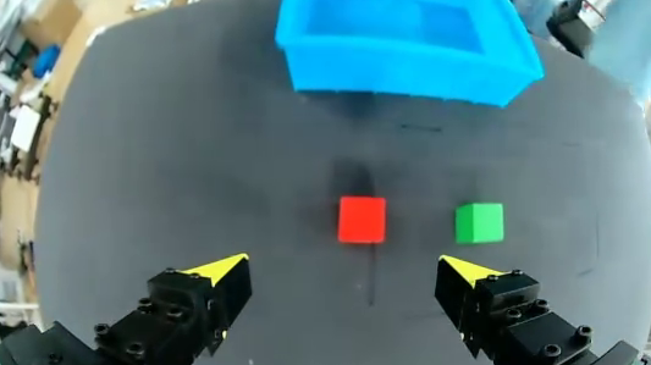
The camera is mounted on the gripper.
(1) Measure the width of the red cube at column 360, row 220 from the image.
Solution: Approx. 1.3 inches.
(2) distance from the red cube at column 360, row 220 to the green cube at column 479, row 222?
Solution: Approx. 3.6 inches.
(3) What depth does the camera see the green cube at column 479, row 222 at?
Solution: Approx. 6.8 inches.
